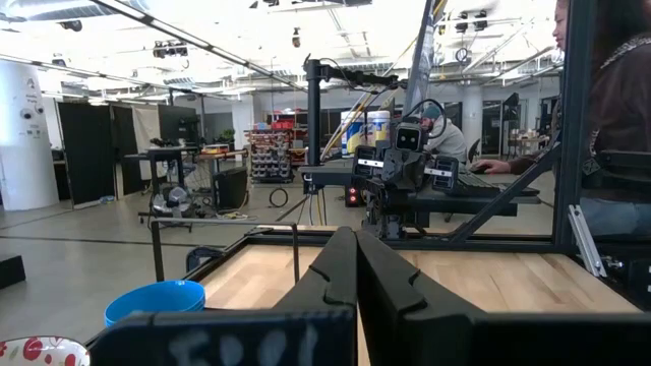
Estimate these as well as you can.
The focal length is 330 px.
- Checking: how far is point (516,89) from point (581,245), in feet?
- Roughly 15.8 feet.
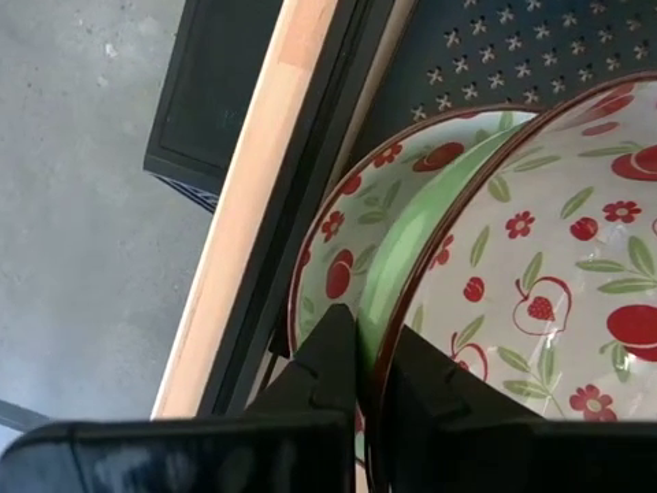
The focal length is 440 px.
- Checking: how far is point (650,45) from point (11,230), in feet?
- Roughly 4.2 feet.
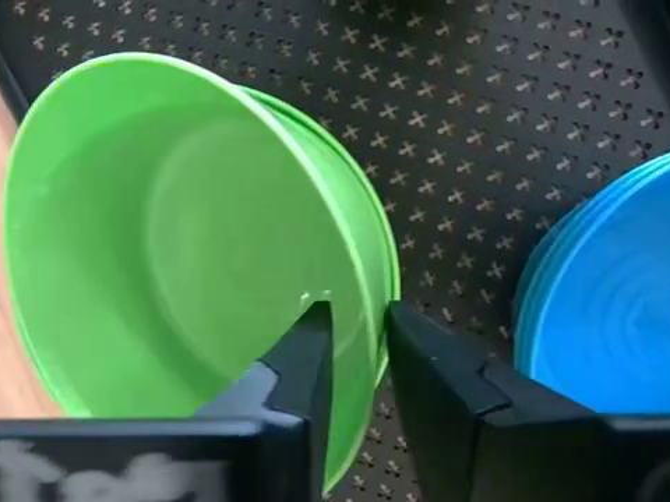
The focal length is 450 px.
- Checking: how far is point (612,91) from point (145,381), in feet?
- Roughly 0.6 feet.
